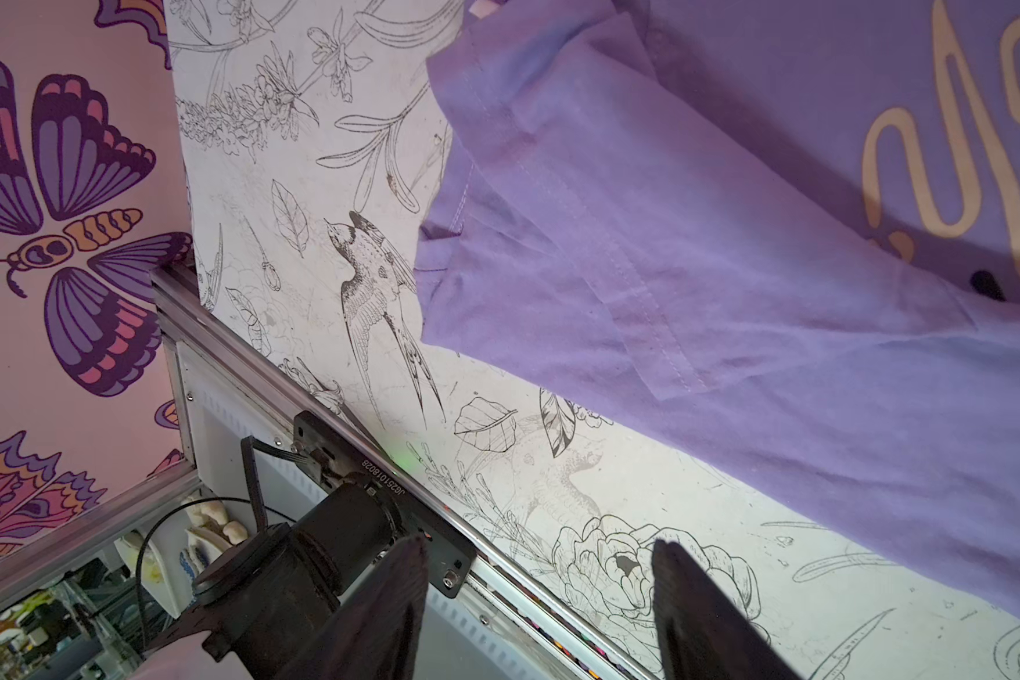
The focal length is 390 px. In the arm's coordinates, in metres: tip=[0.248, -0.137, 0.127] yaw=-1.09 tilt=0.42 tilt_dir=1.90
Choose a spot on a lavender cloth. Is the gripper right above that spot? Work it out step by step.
Lavender cloth: at (629, 267)
Where the gripper would land: (636, 359)
Gap right in the picture: about -0.008 m
Gap up in the picture: about 0.041 m
Picture right, in the arm's axes = (cos(yaw), sin(yaw)) = (cos(-1.09), sin(-1.09)) = (0.462, -0.887)
Picture up, in the arm's axes = (-sin(yaw), cos(yaw)) = (0.887, 0.462)
Move = gap right * picture right + gap up * picture up = -0.008 * (0.462, -0.887) + 0.041 * (0.887, 0.462) = (0.033, 0.026) m
Target = tip + move = (0.248, -0.137) + (0.033, 0.026) = (0.281, -0.111) m
Distance to move = sqrt(0.033^2 + 0.026^2) = 0.042 m
Lined up (within 0.02 m)? 0.042 >= 0.02, so no
